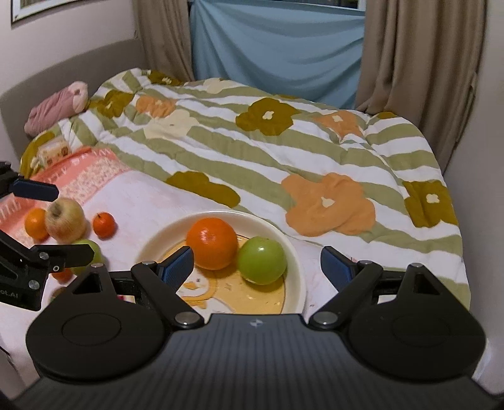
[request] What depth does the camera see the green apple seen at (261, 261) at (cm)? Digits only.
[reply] 23.8
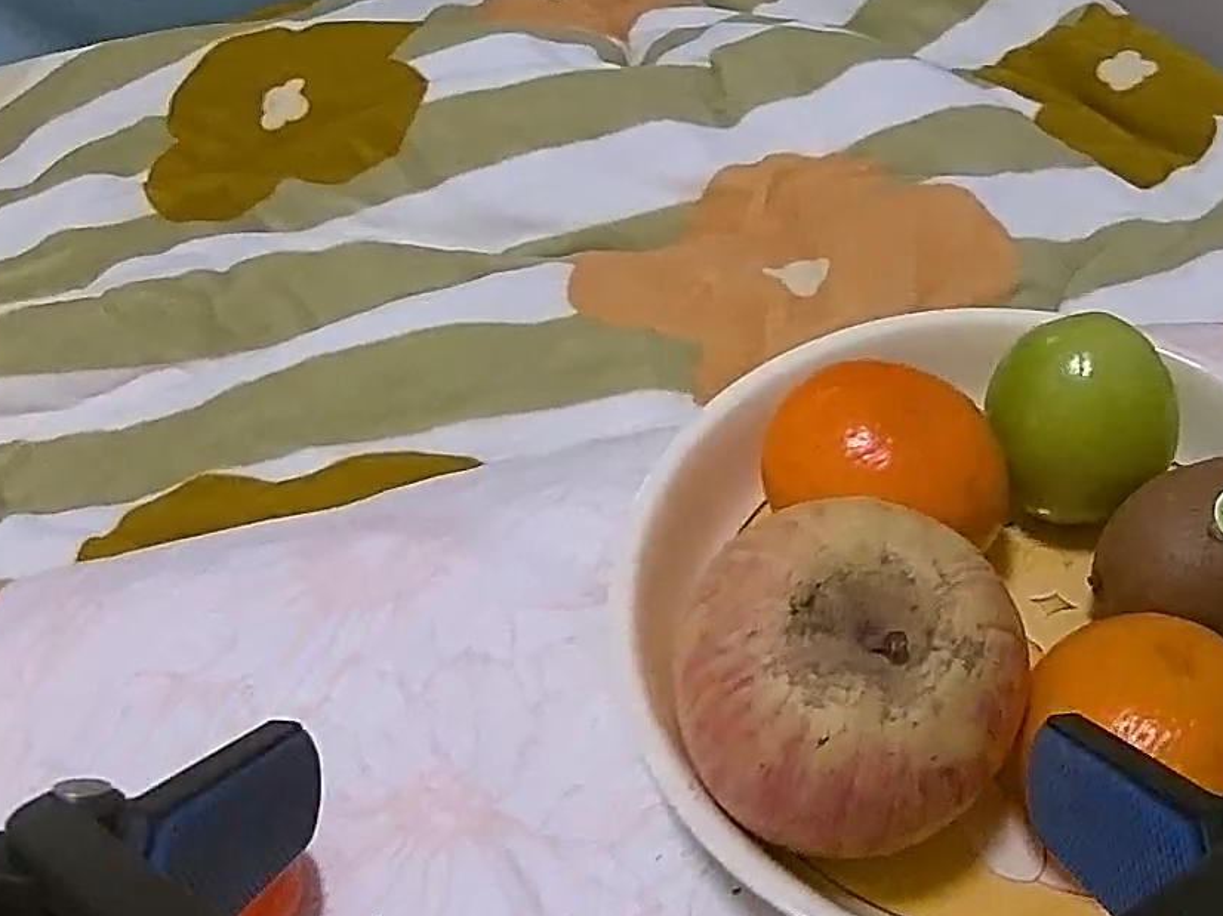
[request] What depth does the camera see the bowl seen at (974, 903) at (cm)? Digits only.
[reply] 21.9
